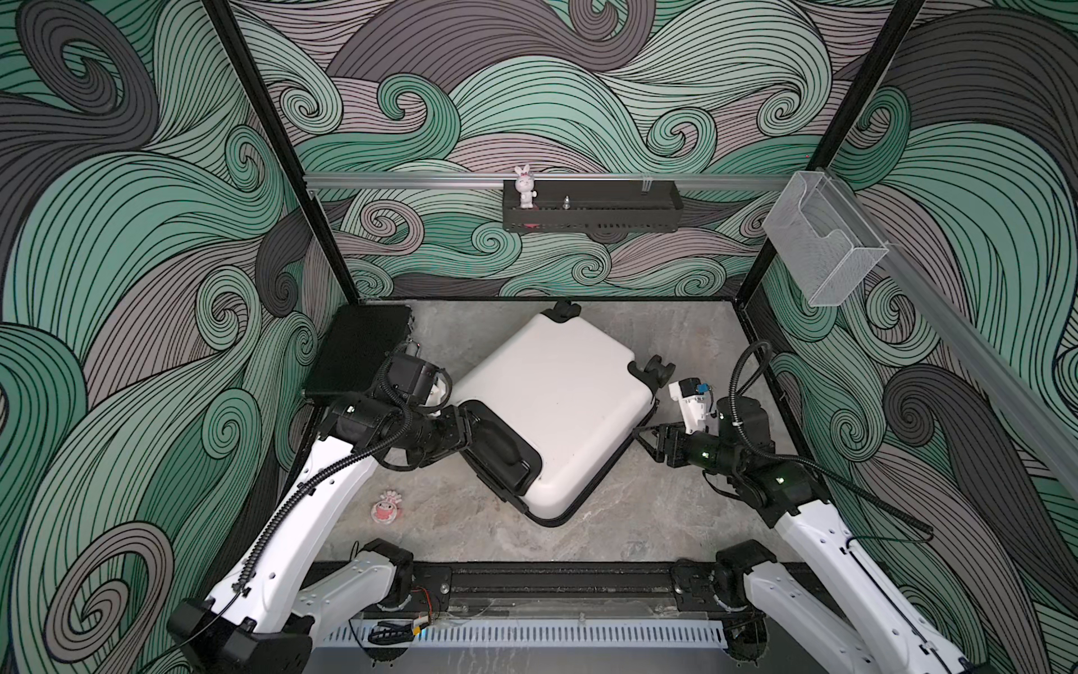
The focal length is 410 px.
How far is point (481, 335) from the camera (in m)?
1.158
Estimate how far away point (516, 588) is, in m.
0.762
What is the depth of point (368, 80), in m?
0.820
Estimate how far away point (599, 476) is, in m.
0.780
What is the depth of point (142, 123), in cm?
59.4
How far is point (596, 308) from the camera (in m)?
1.218
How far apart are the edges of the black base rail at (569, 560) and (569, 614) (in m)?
0.085
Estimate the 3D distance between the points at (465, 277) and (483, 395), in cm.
53.0
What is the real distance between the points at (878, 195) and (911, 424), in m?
0.436
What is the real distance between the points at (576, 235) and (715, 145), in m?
0.397
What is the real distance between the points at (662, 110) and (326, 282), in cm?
94.3
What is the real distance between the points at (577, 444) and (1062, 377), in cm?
64.5
